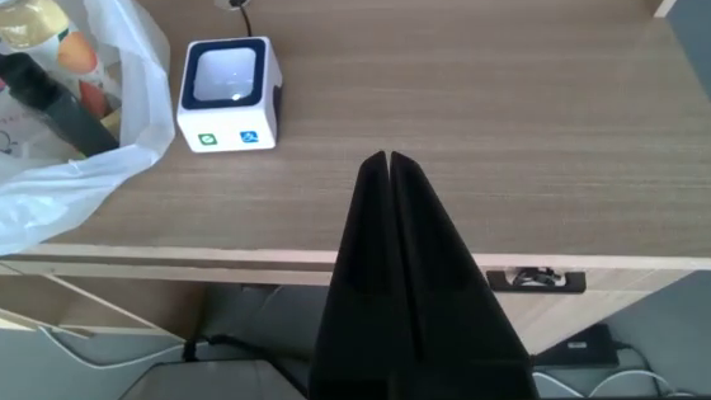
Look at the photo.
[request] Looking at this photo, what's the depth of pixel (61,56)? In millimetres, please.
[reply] 405
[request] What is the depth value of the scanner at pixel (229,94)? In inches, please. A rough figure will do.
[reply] 17
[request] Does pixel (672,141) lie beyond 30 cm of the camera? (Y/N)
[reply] Y
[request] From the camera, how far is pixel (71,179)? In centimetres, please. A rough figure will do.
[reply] 36
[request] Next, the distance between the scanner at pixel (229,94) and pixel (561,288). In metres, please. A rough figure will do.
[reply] 0.41
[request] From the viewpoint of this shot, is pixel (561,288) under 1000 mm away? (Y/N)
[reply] Y
